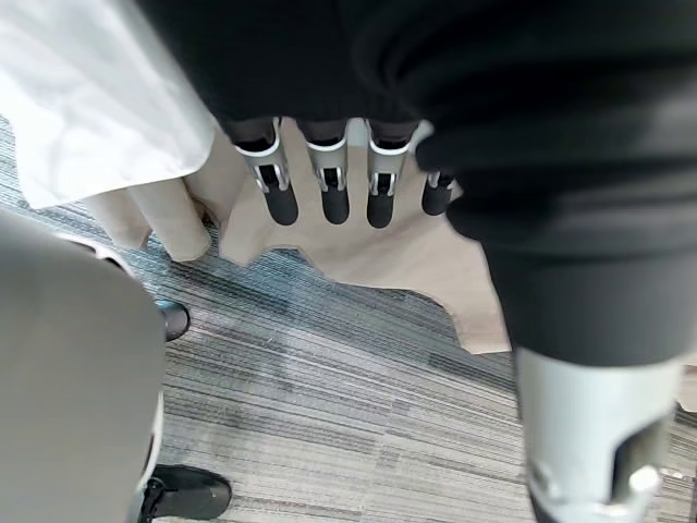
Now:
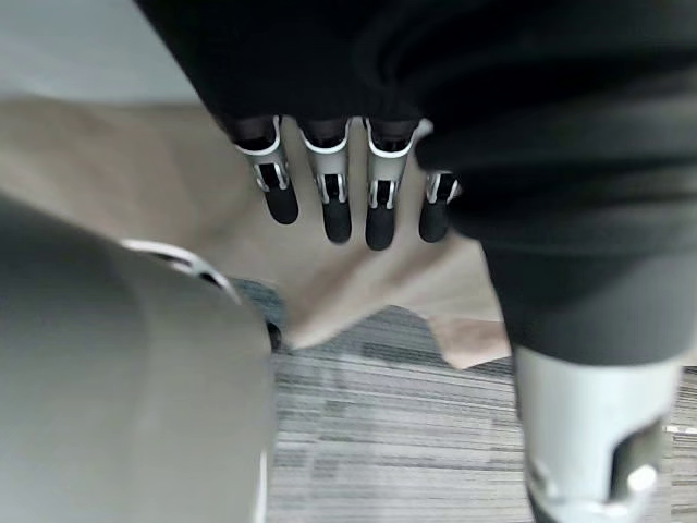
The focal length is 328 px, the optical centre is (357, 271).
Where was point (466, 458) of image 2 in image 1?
[495, 473]
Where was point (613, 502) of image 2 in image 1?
on the gripper
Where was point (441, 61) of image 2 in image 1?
on the gripper
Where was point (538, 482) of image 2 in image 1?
on the gripper
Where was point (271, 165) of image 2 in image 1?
on the gripper
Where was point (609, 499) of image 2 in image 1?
on the gripper
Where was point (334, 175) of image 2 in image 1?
on the gripper
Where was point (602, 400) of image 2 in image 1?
on the gripper
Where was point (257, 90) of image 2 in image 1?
on the gripper
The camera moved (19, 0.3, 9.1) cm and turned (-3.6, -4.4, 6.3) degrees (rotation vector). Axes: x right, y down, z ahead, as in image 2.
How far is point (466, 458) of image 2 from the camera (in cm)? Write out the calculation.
Same point in image 1: (495, 473)
Lens distortion: small
Without the rotation = (495, 473) rotated by (3.6, 4.4, -6.3) degrees = (541, 435)
Shift in x = 541 - 466 = 75 px
Pixels from centre = 541 - 357 = 184 px
Depth = (focal length · move right - pixels from centre · move ahead) / shift = (328 · 19 - 184 · 9.1) / 75 = (6232 - 1674.4) / 75 = 4557.6 / 75 = 60.8 cm
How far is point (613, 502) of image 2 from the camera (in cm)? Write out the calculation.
Same point in image 1: it moves with the camera, so can't triangulate
Depth by eye ≈ 6.5 cm
